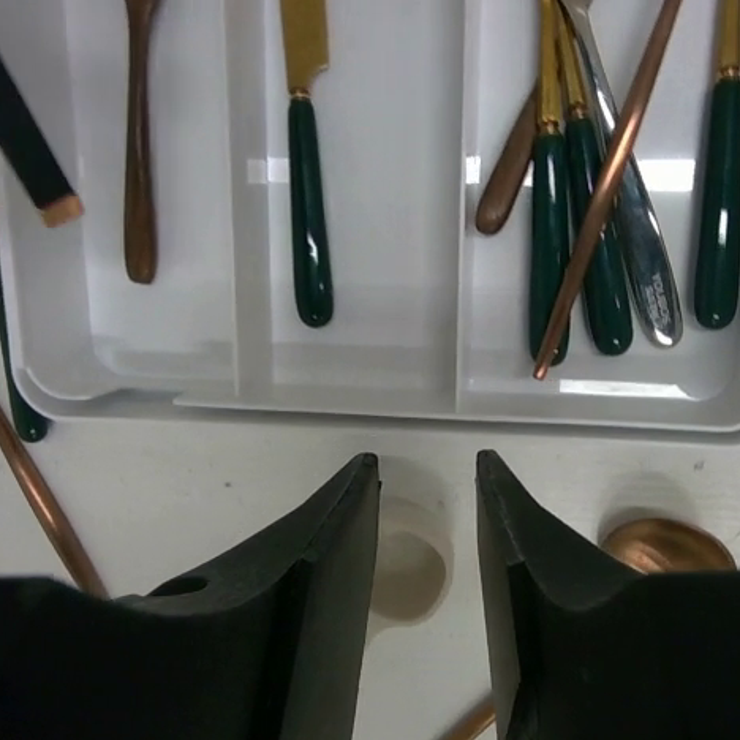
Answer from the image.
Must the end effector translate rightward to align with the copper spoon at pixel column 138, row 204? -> No
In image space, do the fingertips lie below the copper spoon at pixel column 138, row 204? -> Yes
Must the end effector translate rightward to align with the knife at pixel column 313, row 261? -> No
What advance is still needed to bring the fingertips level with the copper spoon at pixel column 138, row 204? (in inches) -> 5.0 inches
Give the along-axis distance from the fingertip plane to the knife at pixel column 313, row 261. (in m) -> 0.104 meters
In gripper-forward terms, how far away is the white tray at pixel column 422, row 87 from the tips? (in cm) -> 14.6 centimeters
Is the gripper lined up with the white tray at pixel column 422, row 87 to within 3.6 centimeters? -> Yes
